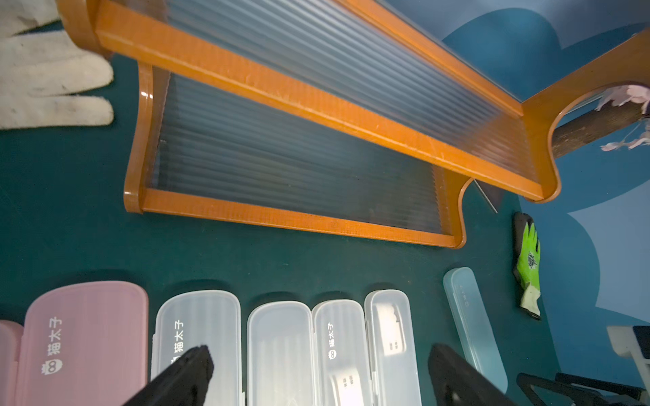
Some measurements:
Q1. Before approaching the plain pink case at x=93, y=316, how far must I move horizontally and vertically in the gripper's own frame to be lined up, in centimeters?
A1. Shift 18.7 centimeters left and 6.1 centimeters down.

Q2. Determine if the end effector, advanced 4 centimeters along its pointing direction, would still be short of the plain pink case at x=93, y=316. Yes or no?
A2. Yes.

